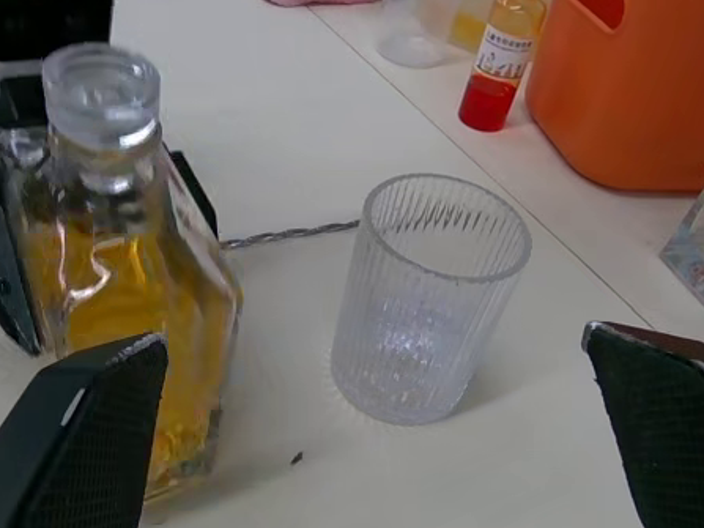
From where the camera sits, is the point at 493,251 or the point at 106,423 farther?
the point at 493,251

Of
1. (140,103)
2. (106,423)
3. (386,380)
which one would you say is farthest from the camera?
(386,380)

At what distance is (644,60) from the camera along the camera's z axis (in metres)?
0.40

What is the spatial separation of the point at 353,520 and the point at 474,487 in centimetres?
5.7

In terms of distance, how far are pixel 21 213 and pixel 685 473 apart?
169 mm

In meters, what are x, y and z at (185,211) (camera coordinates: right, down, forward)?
(-0.050, -0.016, 0.184)

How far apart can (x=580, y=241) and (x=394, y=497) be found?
0.23 meters

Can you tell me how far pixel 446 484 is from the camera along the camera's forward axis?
265 mm

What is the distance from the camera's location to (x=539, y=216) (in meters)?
0.43

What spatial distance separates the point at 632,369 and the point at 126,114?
0.12m

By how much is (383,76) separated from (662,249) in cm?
26.7

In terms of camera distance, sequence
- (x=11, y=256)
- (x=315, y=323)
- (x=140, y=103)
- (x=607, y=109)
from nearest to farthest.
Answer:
(x=140, y=103), (x=11, y=256), (x=315, y=323), (x=607, y=109)

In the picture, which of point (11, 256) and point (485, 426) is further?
point (485, 426)

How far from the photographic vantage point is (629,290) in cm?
38.5

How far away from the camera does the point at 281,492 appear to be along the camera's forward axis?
9.72 inches

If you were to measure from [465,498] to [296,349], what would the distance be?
0.10 m

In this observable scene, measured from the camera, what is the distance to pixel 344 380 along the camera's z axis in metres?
0.29

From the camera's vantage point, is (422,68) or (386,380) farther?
(422,68)

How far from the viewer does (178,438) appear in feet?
0.68

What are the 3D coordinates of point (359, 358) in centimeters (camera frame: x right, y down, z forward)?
(0.4, 4.1, 27.0)

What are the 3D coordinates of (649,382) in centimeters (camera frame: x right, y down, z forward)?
(4.1, 1.6, 8.6)

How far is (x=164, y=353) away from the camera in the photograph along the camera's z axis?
10.1 centimetres

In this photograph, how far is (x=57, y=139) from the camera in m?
0.15
